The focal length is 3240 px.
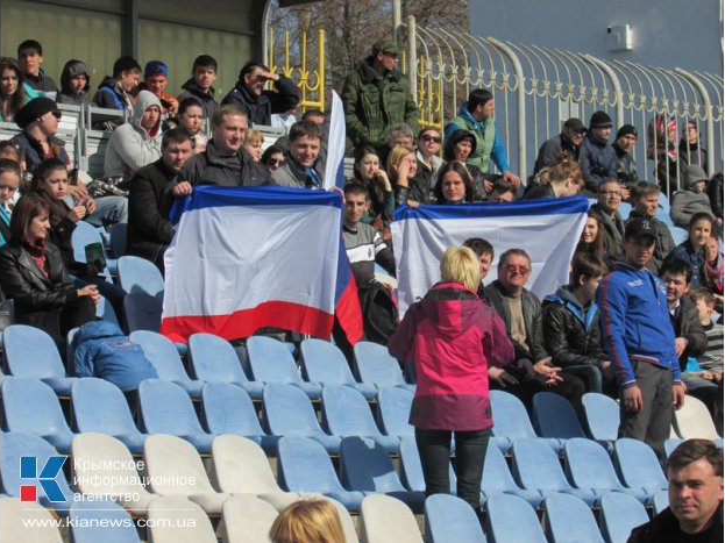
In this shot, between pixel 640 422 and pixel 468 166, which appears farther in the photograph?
pixel 468 166

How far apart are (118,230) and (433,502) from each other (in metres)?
6.91

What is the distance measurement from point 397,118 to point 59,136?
346 cm

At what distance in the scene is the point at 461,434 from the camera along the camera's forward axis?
15867 mm

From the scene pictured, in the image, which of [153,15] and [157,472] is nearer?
[157,472]

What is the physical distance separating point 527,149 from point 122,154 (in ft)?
49.8

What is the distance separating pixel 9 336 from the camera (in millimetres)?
16718

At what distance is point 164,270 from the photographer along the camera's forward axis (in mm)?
19797

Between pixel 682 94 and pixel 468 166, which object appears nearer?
pixel 468 166

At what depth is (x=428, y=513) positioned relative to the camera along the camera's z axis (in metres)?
15.0

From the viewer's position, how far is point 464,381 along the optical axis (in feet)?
52.1

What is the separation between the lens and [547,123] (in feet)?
103

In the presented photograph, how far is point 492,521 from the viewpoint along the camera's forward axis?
15.5m

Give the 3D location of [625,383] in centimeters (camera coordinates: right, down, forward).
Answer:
(153, 65, 1891)

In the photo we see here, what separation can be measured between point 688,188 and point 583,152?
13.7 ft

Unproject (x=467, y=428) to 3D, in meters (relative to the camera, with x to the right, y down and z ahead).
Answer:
(0.51, 0.76, 15.67)

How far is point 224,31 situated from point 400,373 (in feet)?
44.3

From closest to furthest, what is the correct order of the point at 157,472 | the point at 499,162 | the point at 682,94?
the point at 157,472
the point at 499,162
the point at 682,94

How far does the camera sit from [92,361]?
17.0 metres

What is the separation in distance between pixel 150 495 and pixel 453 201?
8814 mm

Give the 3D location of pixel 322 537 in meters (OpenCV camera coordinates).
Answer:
(-0.13, 0.90, 10.90)

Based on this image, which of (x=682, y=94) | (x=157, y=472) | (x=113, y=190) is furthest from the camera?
(x=682, y=94)

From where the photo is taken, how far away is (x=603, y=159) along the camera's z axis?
28250 millimetres
